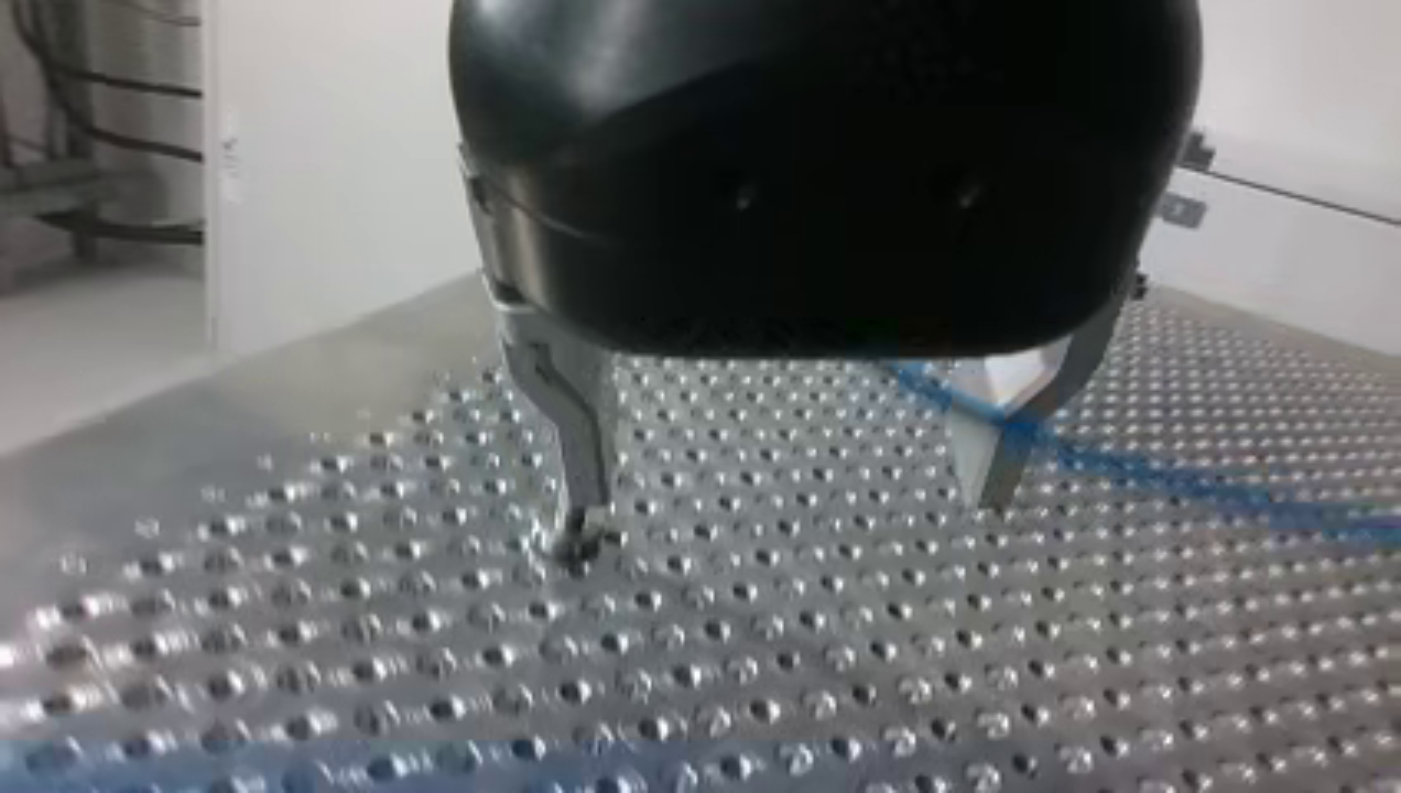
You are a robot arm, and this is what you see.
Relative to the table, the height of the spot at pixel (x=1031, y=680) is 0 mm.
